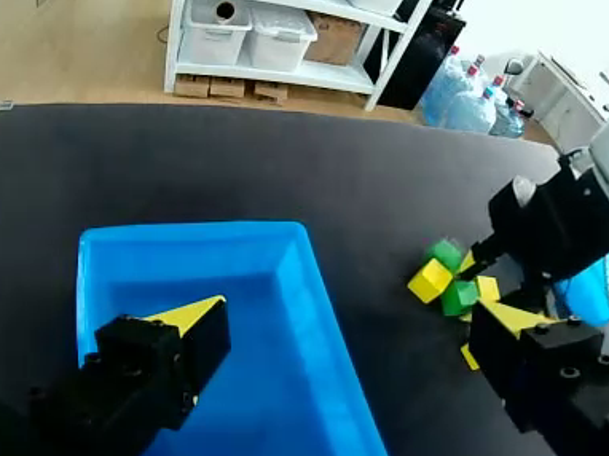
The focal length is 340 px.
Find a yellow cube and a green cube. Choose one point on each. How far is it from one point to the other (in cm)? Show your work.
Yellow cube: pixel (434, 276), depth ≈ 32.5 cm
Green cube: pixel (458, 297), depth ≈ 31.9 cm
Difference in the image plane ≈ 3.4 cm
Depth difference = 32.5 - 31.9 = 0.6 cm
Distance = √(difference in the image plane² + depth difference²) = √(3.4² + 0.6²) = 3.5 cm
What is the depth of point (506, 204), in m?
0.230
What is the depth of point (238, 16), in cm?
131.8
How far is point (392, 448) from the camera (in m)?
0.216
